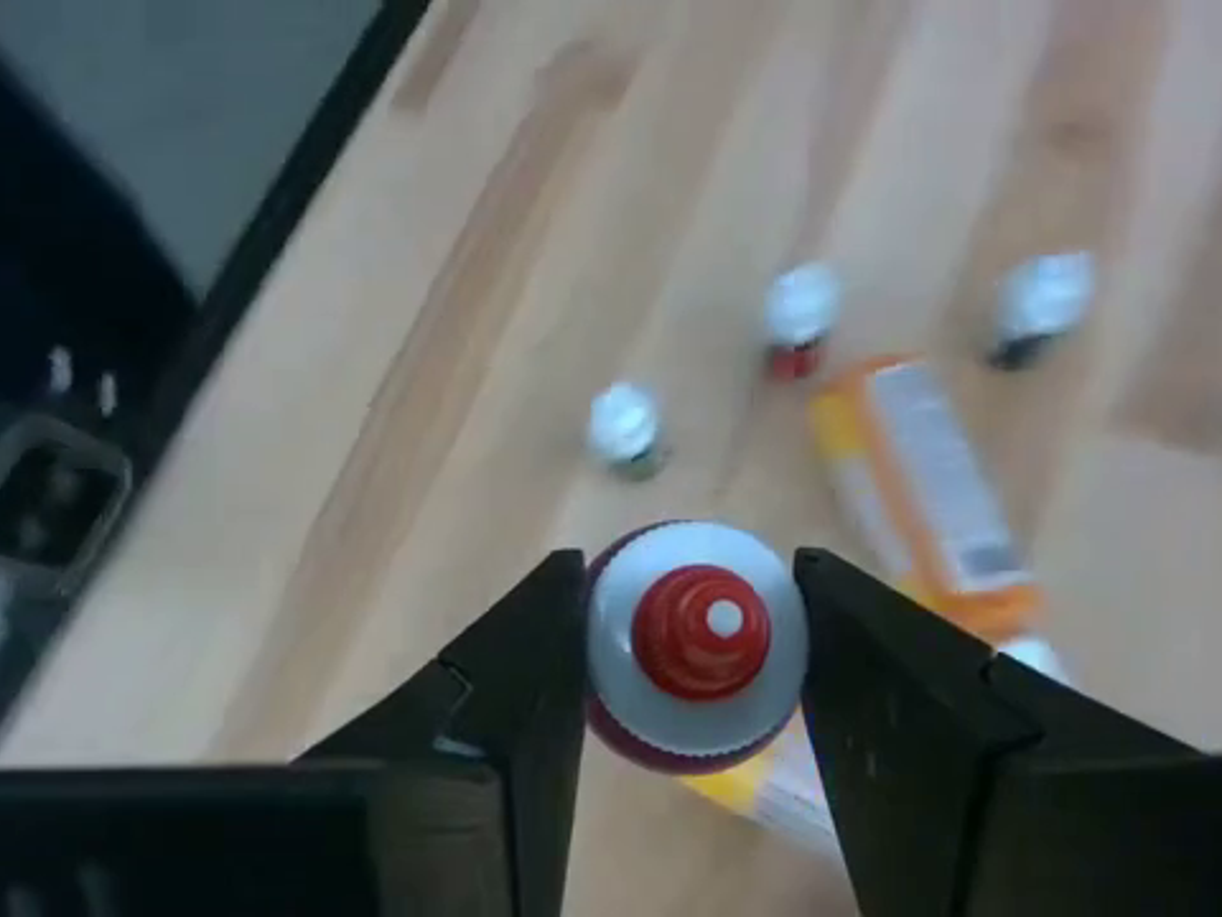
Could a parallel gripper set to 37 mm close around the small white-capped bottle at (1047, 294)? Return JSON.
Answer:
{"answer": true}
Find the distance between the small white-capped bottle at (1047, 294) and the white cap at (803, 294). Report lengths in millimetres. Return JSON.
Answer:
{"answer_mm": 65}
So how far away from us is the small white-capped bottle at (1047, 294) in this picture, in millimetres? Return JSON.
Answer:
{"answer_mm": 224}
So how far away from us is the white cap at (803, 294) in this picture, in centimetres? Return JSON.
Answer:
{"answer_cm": 23.4}
